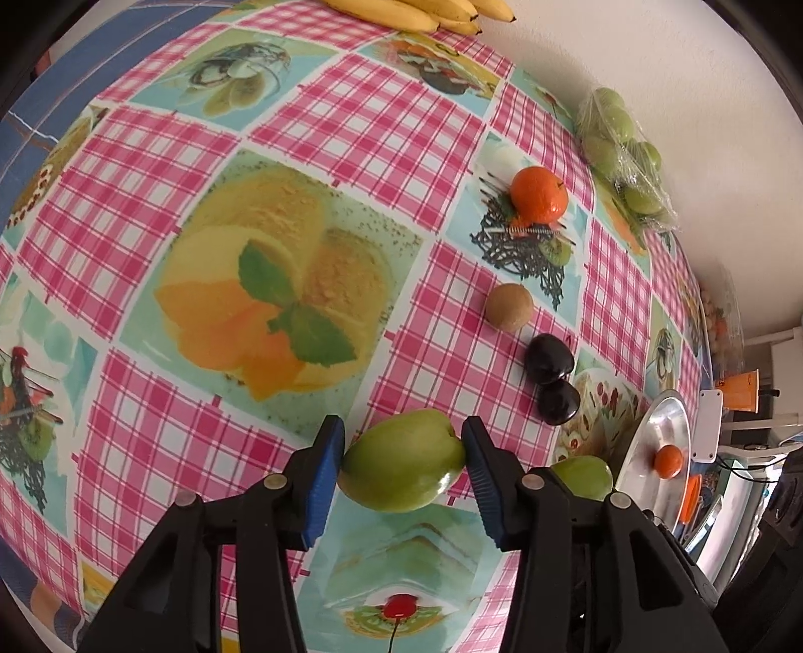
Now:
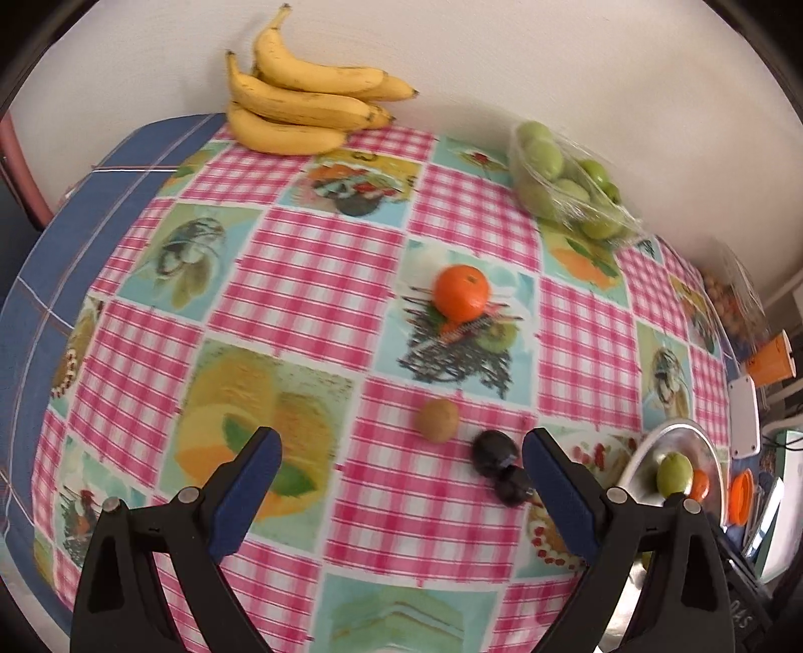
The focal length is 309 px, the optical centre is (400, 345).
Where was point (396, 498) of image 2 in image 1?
[447, 385]
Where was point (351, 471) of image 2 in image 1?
[401, 342]
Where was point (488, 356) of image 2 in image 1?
[547, 265]
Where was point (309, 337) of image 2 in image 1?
[378, 179]
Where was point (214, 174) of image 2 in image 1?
[281, 14]
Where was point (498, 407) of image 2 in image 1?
[550, 316]
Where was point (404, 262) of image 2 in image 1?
[483, 149]
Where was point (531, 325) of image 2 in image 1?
[582, 255]
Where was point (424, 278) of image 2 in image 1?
[500, 170]
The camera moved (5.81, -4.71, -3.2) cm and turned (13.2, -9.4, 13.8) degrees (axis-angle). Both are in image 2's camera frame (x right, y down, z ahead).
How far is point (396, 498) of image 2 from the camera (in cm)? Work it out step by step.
In image 1: (447, 385)
Lens distortion: too large to triangulate
Estimated depth ≈ 17.1 cm
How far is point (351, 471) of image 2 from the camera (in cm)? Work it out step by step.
In image 1: (401, 342)
Lens distortion: too large to triangulate
Estimated depth ≈ 17.3 cm
